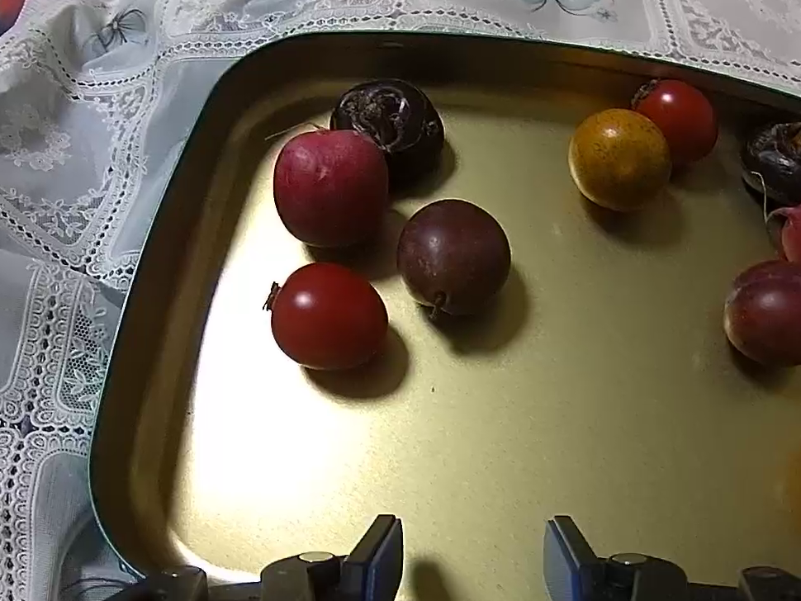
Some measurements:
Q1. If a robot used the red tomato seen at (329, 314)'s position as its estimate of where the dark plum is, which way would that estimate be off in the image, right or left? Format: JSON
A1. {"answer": "left"}

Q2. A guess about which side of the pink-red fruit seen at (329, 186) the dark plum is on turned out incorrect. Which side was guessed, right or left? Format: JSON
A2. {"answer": "left"}

